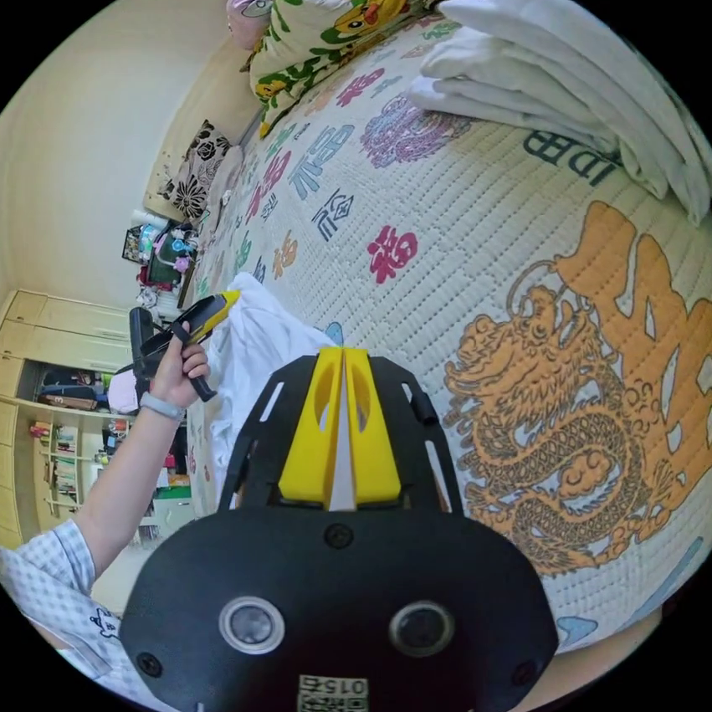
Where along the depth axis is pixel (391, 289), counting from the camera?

It's about 18.5 cm away.

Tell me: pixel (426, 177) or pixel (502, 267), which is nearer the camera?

It's pixel (502, 267).

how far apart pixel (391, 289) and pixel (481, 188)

Around 10.7 cm, point to point.

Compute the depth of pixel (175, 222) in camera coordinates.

It's 149.1 cm away.

